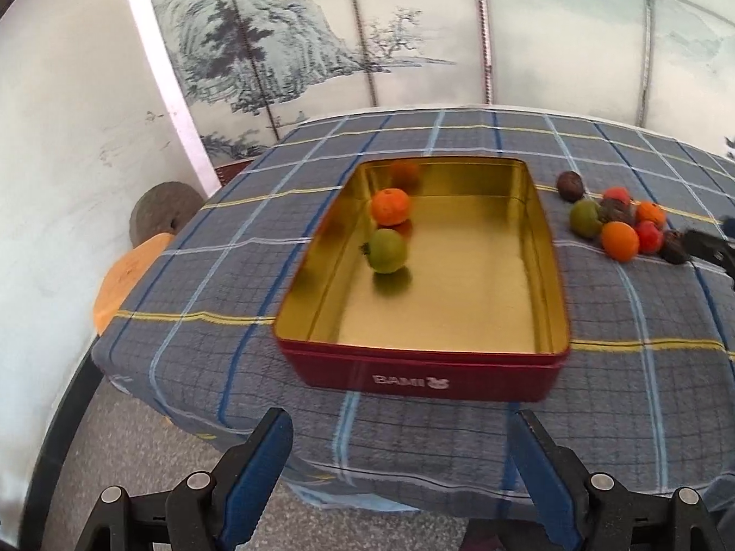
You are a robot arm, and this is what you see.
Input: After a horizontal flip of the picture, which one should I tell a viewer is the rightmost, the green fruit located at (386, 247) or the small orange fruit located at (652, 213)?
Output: The green fruit
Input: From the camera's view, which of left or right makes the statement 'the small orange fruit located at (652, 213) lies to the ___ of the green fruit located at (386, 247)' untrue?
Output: Left
